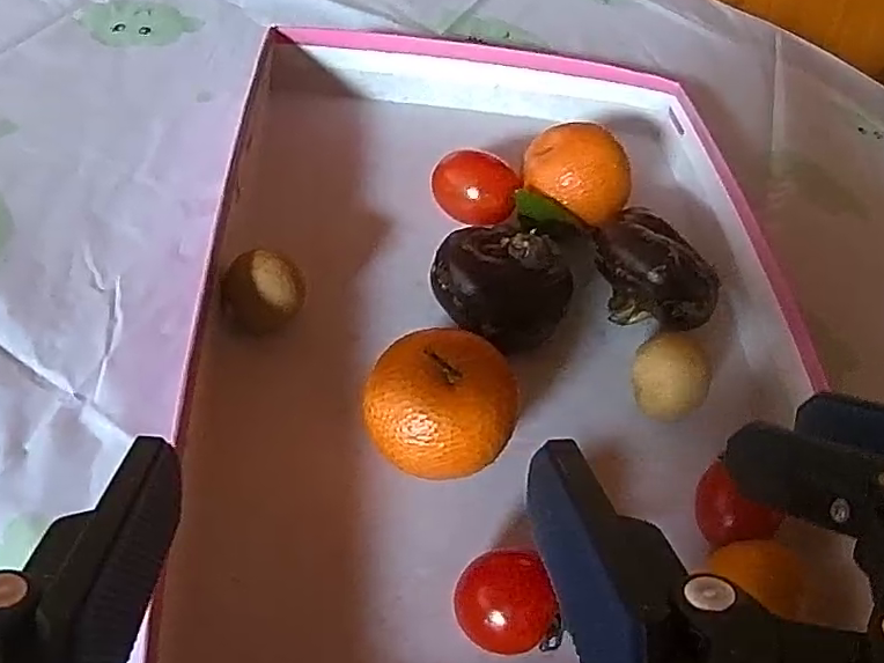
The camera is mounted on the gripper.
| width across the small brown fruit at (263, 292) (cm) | 2.6 |
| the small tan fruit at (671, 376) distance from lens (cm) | 19.1 |
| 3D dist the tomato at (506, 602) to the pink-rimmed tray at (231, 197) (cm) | 14.0 |
